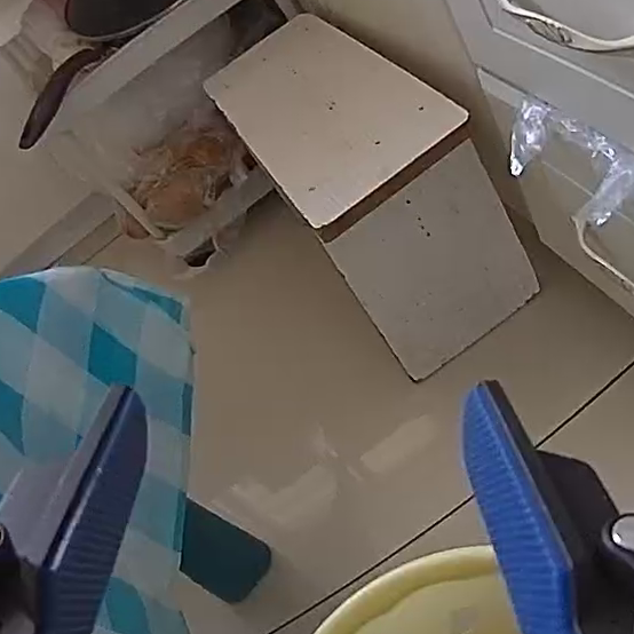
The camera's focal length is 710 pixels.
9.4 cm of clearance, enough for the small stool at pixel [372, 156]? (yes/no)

no

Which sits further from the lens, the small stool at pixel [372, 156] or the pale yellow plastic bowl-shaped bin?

the small stool

